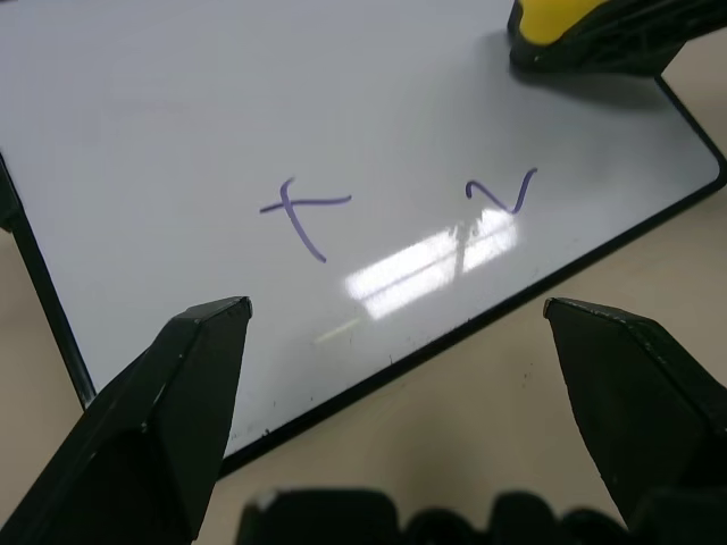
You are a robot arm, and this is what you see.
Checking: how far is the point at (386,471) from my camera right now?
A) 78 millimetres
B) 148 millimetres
B)
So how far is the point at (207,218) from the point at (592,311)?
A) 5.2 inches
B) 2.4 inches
A)
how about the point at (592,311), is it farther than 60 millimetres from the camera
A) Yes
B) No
A)
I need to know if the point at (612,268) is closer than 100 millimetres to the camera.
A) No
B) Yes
A)
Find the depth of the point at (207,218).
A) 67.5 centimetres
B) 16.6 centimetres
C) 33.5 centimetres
B)
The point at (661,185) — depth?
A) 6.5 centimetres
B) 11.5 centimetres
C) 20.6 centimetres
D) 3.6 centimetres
C)
